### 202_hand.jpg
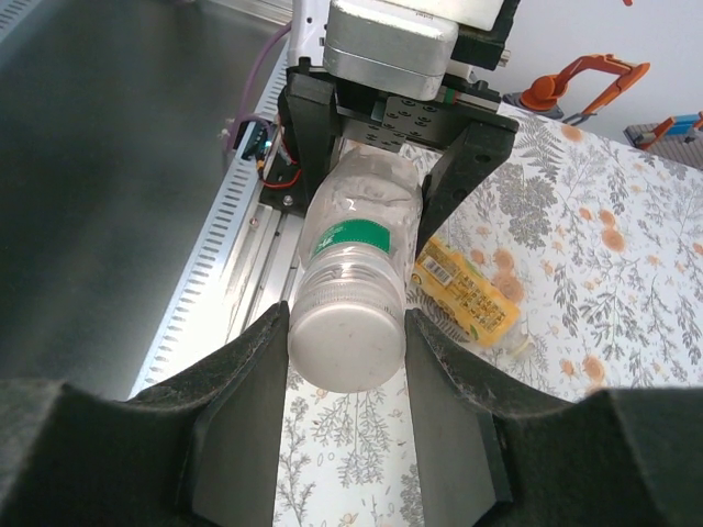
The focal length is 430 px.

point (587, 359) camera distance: 541 millimetres.
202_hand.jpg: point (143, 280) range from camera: 462 millimetres.
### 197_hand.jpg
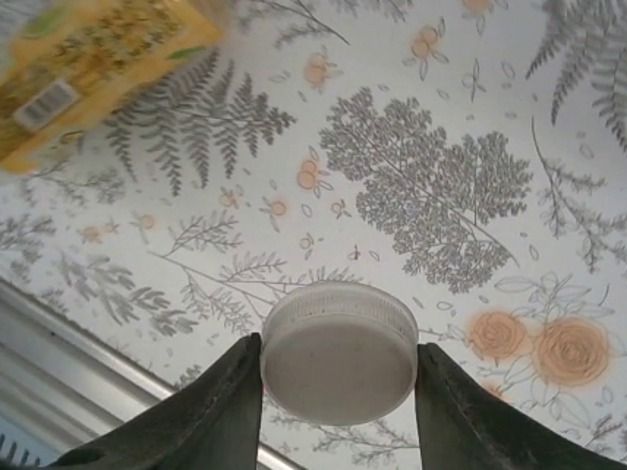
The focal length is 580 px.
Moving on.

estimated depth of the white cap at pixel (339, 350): 134 millimetres.
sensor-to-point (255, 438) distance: 82 millimetres.
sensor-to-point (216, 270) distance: 363 millimetres.
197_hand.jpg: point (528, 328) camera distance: 313 millimetres.
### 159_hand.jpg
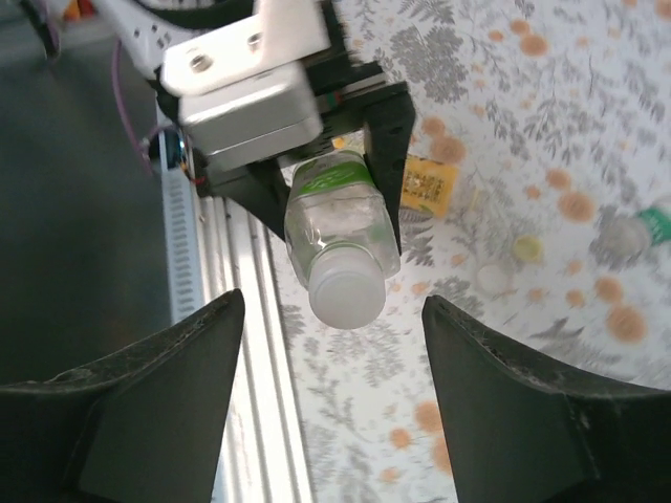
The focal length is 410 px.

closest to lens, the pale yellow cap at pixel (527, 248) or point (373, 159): Point (373, 159).
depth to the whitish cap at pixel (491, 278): 482 millimetres.
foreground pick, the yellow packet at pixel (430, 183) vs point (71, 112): The yellow packet at pixel (430, 183).
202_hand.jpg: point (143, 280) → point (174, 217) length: 85 millimetres.
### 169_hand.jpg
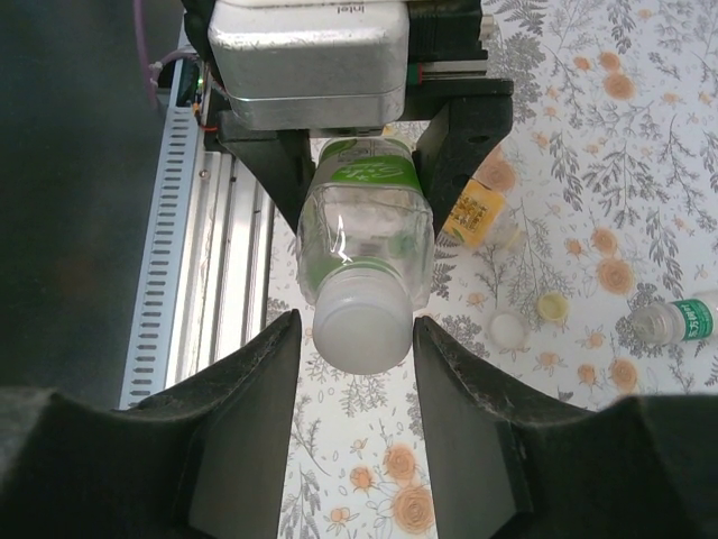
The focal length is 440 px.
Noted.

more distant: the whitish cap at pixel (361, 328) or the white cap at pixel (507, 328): The white cap.
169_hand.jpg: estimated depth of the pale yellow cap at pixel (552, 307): 471 millimetres.
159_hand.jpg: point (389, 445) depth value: 431 millimetres.
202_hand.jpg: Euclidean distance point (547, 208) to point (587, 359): 232 millimetres.
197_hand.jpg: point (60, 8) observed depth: 311 millimetres.
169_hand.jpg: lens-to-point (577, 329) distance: 465 millimetres.
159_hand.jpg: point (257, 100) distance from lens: 129 millimetres.
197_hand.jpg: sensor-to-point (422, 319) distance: 329 millimetres.
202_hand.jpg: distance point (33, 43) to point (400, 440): 689 millimetres.
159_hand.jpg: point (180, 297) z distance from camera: 513 millimetres.
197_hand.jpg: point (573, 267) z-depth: 304 millimetres.
